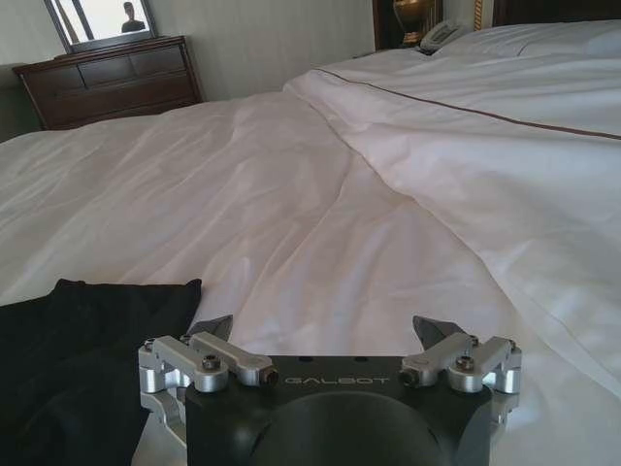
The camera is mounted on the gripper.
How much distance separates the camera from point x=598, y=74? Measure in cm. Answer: 48.1 cm
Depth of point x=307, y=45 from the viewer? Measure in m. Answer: 3.256 m
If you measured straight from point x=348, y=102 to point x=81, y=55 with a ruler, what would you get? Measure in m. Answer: 2.547 m
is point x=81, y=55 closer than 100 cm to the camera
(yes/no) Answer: No
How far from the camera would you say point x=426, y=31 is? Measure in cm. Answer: 214.5 cm
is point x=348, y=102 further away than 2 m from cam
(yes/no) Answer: No
